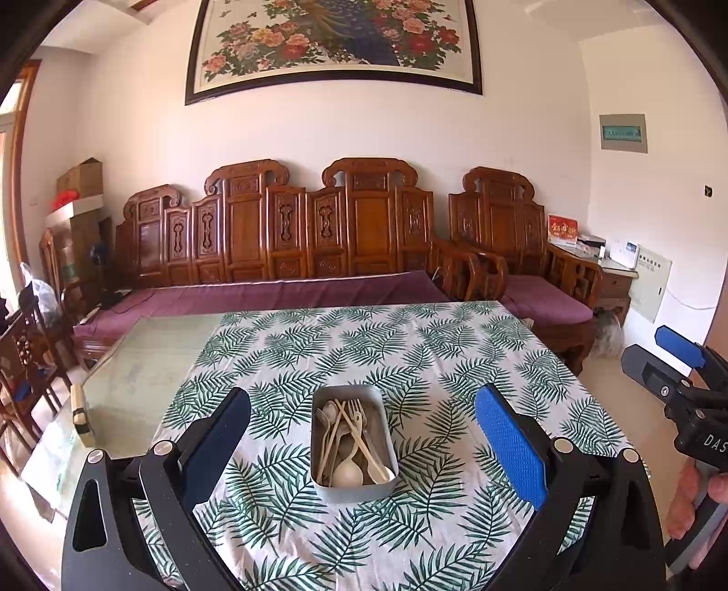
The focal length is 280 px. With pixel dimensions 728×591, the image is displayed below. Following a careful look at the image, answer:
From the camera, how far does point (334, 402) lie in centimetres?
50.0

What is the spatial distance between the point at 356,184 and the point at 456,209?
23.11 inches

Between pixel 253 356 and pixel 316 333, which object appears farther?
pixel 316 333

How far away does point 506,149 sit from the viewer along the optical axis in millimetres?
1383

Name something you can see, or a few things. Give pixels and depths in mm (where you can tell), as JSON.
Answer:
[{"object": "carved wooden sofa", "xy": [319, 255], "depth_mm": 1481}, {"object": "glass-topped table", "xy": [137, 364]}, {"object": "small block", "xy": [82, 412]}, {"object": "grey metal tin", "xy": [353, 489], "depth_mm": 314}, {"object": "leaf-print tablecloth", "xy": [410, 355], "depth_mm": 671}]

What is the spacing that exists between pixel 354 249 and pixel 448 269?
0.519 m

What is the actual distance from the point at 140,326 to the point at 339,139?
1333 millimetres

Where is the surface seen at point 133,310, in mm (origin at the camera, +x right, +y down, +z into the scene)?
(-1243, 4, 1135)

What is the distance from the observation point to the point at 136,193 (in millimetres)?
1273

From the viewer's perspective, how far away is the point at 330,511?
32.1cm

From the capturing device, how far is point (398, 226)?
4.850 ft

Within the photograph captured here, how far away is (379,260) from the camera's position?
1511mm

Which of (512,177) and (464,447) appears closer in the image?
(464,447)

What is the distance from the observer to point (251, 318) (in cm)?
83.6

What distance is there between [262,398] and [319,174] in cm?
128.5

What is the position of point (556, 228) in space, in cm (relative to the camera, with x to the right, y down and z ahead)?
(130.7, -54.7, 151.6)

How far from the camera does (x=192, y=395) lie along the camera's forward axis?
51.5 centimetres

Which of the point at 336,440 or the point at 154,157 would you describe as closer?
the point at 336,440
